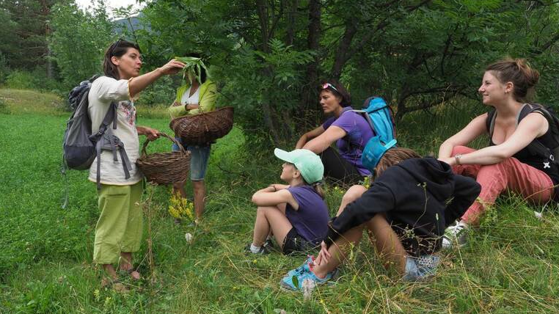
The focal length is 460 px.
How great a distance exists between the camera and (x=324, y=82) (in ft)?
18.7

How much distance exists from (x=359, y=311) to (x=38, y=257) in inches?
117

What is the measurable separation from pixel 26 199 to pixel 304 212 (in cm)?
379

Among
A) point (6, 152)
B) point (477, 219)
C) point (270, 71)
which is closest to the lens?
point (477, 219)

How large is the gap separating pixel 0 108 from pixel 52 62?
2051 cm

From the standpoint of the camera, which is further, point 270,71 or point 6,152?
point 6,152

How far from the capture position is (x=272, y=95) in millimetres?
4890

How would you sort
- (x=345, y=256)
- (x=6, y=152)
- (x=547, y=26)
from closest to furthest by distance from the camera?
1. (x=345, y=256)
2. (x=547, y=26)
3. (x=6, y=152)

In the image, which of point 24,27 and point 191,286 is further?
point 24,27

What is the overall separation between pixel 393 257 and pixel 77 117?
2.30 m

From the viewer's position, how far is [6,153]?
9.13 m

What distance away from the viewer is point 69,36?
81.7ft

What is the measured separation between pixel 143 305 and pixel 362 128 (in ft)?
8.86

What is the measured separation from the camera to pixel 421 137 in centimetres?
595

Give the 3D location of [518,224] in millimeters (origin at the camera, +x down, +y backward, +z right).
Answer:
(499, -3407, 1774)

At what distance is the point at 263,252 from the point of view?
368 cm

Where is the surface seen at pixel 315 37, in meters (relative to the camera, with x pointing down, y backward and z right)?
(-1.52, -5.84, 0.46)

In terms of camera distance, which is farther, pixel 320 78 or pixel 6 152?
pixel 6 152

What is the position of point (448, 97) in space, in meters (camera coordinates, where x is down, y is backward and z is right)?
(-0.82, -6.27, 2.31)

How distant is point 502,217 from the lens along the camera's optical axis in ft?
11.5

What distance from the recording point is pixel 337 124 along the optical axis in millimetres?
4626

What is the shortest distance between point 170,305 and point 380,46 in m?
4.45

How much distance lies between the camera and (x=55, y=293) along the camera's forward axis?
3.13 metres
